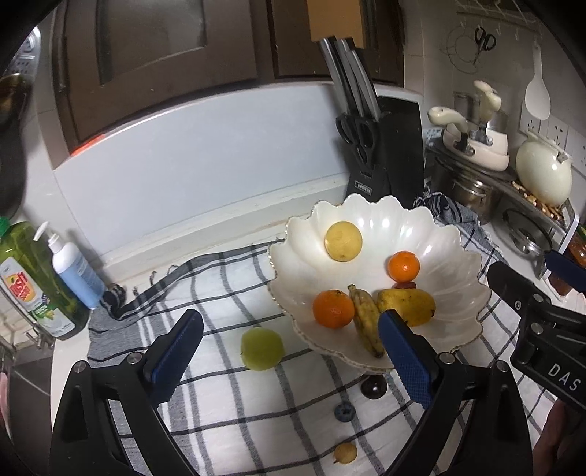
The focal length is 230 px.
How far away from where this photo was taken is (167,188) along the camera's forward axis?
1.040 feet

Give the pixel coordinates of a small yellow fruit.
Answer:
[345,452]

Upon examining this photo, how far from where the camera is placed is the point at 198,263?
1.126 feet

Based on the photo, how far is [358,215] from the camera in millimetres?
354

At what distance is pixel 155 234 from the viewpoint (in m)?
0.350

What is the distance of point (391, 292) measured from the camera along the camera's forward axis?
0.242 m

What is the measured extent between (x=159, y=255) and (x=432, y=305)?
43.3cm

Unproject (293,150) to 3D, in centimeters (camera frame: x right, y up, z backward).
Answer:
(0.6, 17.4, -37.4)

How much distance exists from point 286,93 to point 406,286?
342 millimetres

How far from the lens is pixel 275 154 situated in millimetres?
365

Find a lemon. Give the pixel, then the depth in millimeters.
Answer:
[343,241], 304 millimeters

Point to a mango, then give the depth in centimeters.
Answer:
(407, 307), 22.4 centimeters

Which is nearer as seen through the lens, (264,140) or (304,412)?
(304,412)

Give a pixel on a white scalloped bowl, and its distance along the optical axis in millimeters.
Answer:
(458,293), 238 millimeters

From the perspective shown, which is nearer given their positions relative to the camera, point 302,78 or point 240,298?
point 240,298

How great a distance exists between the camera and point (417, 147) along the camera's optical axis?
0.324 metres

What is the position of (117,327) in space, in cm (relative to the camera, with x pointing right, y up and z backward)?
(-27.2, -12.3, -26.0)

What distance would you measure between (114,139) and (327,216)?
0.359 metres

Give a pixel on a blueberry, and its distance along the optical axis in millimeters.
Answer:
(344, 411), 175 millimeters

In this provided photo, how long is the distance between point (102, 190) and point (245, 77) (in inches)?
11.40

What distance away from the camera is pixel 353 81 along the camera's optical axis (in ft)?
0.777

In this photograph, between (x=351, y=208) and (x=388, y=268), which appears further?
(x=351, y=208)

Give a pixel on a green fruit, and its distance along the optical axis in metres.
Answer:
(262, 348), 0.210 metres
